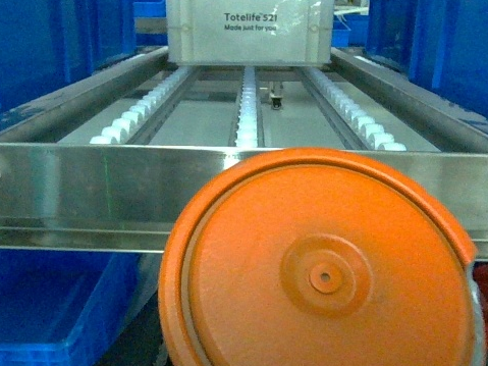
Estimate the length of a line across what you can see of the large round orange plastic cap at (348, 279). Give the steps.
Physical size ~ 4.8 cm
Opposite edges: (160, 279), (467, 279)
Size in pixels = 467 - 160 = 307 px
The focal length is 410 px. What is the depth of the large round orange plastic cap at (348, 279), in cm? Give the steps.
Distance from the camera = focal length * physical size / size in pixels = 410 * 4.8 / 307 = 6.4 cm
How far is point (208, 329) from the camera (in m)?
0.062
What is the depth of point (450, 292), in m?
0.064
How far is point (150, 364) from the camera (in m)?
0.063
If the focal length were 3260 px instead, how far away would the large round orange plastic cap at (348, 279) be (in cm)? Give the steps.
Distance from the camera = focal length * physical size / size in pixels = 3260 * 4.8 / 307 = 51.0 cm
